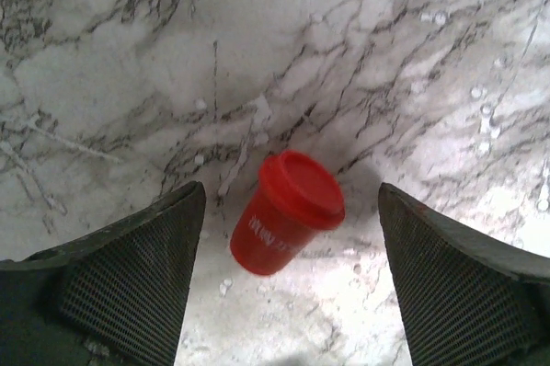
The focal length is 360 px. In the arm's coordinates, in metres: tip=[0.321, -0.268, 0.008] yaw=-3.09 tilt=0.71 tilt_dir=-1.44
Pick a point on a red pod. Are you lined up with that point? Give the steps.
Red pod: at (284, 217)
Going straight down, the gripper lands at: (278, 189)
Offset right in the image ≈ 0.006 m
Offset up in the image ≈ 0.000 m
Image right, in the arm's axes = (cos(yaw), sin(yaw)) = (cos(-3.09), sin(-3.09)) = (-0.999, -0.052)
Image up, in the arm's axes = (-sin(yaw), cos(yaw)) = (0.052, -0.999)
Move = offset right · image right + offset up · image up = 0.006 · (-0.999, -0.052) + 0.000 · (0.052, -0.999) = (-0.006, 0.000) m
Goal = tip + move = (0.321, -0.268) + (-0.006, 0.000) = (0.315, -0.268) m
Length of the move = √((-0.006)² + 0.000²) = 0.006 m
Lined up (within 0.02 m)? 0.006 < 0.02, so yes
